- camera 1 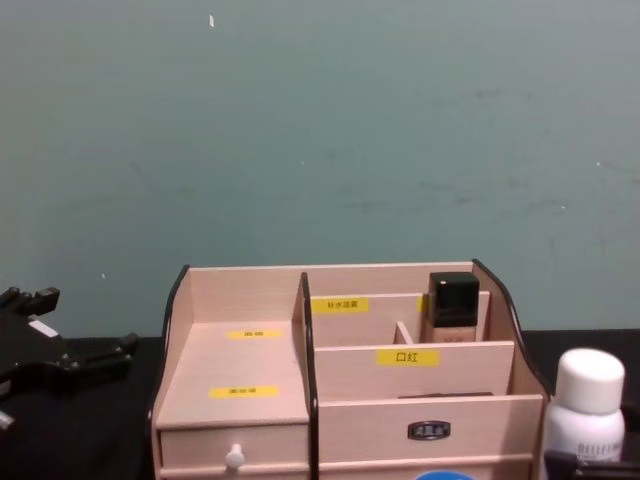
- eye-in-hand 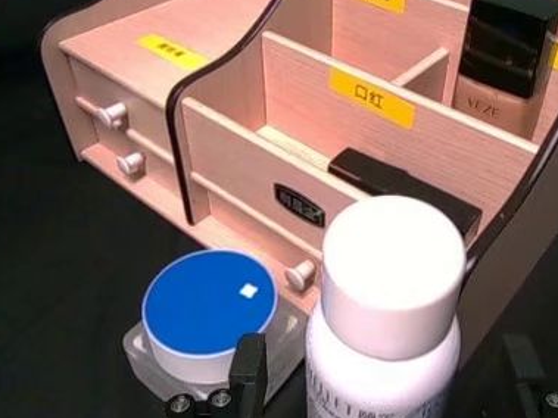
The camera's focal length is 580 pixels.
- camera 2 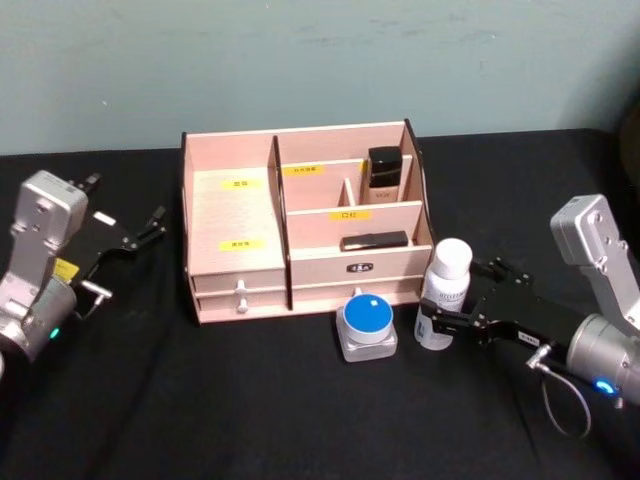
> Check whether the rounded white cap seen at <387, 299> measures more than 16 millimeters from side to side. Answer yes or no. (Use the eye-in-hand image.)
yes
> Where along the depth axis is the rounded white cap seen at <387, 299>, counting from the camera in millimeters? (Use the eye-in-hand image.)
133
